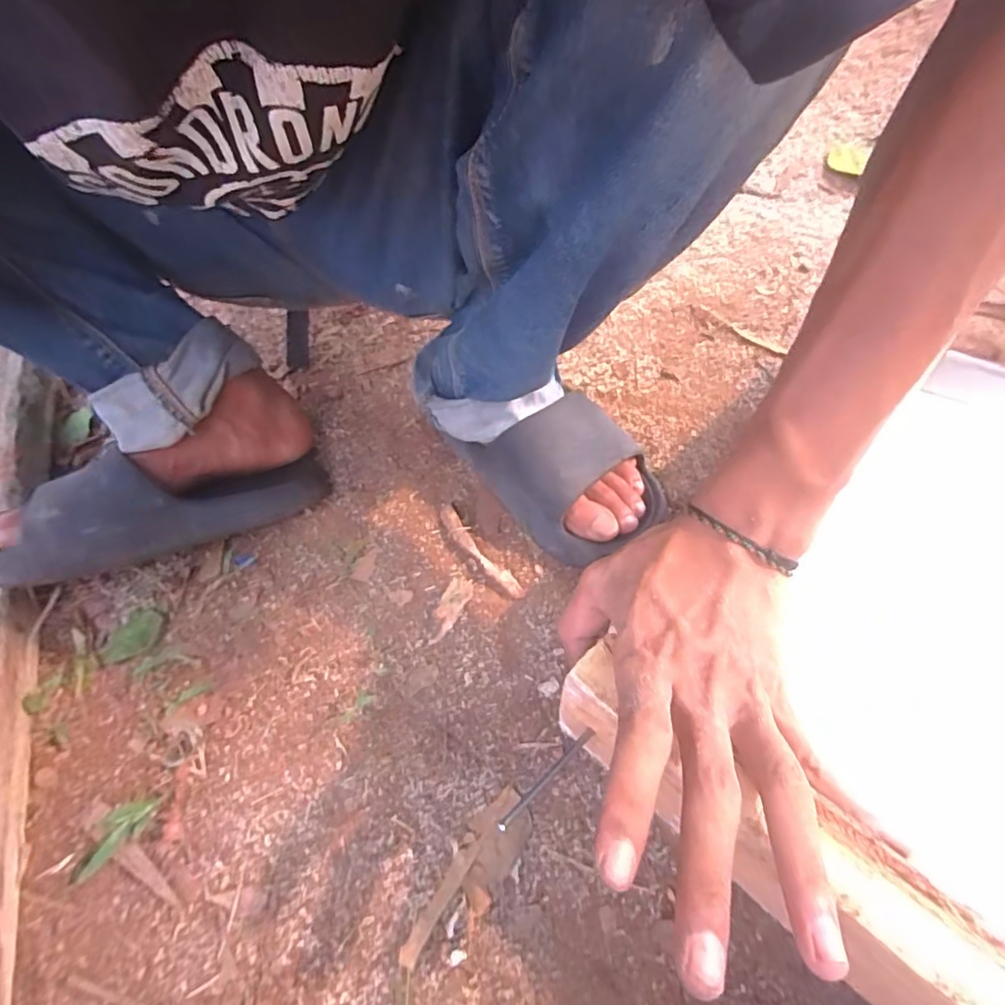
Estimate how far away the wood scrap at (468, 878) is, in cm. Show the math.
Edge pixels: (515, 789), (410, 972)
Real size ≈ 11.3 cm
Size in the image = sqrt((515 - 410)^2 + (972 - 789)^2) = 211 px
Focal length ≈ 580 px
Distance from the camera = focal length * real size / size in the image = 580 * 11.3 / 211 = 31.1 cm
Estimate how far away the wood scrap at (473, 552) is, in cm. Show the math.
Edge pixels: (439, 505), (520, 599)
Real size ≈ 9.6 cm
Size in the image = sqrt((520 - 439)^2 + (599 - 505)^2) = 124 px
Distance from the camera = focal length * real size / size in the image = 580 * 9.6 / 124 = 44.9 cm
